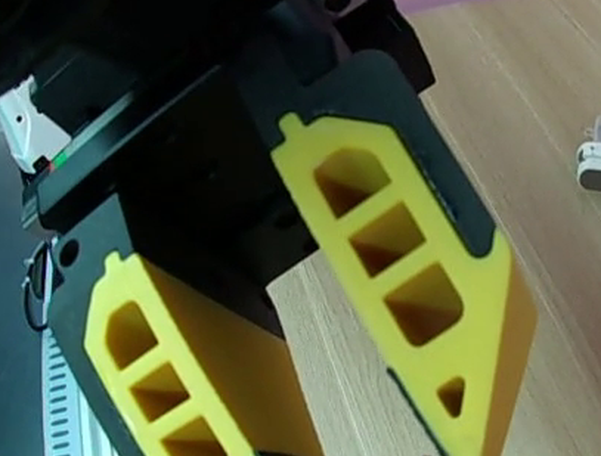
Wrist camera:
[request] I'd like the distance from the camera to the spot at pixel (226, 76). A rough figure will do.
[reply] 4 inches.
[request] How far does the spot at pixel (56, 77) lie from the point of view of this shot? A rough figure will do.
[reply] 5 inches.
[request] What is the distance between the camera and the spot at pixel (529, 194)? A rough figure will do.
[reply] 21 inches.
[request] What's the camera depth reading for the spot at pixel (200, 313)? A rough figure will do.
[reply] 5 inches.
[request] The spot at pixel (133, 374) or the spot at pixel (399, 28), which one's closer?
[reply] The spot at pixel (133, 374).
